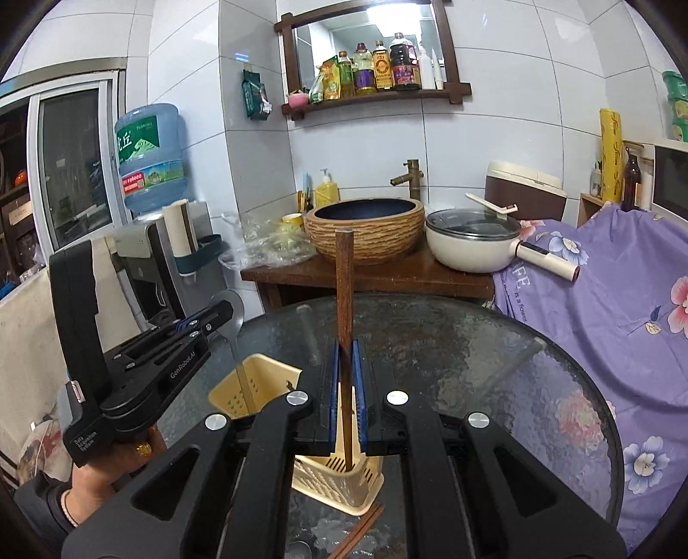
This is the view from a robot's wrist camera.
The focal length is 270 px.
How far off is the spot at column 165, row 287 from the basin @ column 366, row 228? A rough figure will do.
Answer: 0.67 m.
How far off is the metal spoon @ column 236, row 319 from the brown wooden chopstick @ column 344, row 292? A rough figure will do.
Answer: 0.16 m.
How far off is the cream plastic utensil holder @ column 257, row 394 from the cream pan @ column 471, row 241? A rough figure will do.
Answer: 0.56 m.
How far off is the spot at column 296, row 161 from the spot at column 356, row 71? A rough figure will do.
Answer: 0.49 m.
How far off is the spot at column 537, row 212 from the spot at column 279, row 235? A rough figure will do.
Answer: 0.86 m.
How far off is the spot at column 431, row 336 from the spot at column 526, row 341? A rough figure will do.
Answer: 0.19 m.
